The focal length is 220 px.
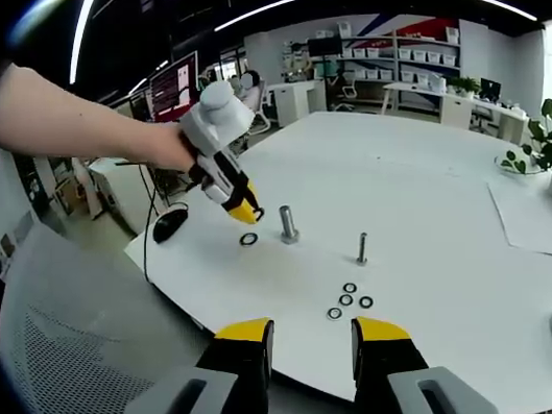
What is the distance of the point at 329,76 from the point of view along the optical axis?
3.684 meters

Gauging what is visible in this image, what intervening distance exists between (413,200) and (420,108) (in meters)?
5.172

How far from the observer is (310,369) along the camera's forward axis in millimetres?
202

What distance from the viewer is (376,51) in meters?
3.841

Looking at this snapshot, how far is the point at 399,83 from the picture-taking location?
270.5cm

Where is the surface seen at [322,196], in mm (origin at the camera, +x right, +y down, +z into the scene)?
(103, -24, 479)

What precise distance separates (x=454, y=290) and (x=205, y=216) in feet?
1.731

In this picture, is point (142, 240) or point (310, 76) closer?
point (142, 240)

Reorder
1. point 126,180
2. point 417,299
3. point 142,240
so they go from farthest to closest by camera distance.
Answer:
point 126,180 > point 142,240 > point 417,299

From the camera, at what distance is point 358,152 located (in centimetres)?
63.9

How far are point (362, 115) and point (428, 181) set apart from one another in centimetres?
73.5

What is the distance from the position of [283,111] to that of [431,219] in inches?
142.41

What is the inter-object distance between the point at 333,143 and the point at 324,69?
144.09 inches

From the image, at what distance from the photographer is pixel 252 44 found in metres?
4.734

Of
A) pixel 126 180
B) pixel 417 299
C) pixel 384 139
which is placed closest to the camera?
pixel 417 299

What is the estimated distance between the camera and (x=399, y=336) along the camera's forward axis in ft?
0.238

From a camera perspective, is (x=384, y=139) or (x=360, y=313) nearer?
(x=360, y=313)

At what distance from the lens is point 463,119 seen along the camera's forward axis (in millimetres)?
1831

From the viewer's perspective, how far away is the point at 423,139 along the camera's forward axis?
67.8 cm

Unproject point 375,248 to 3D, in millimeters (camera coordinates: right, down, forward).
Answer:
(160, 67, 329)

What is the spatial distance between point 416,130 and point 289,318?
89.2cm

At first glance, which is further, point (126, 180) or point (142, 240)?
point (126, 180)

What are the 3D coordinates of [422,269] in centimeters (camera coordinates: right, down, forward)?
(21.8, 9.3, 27.0)
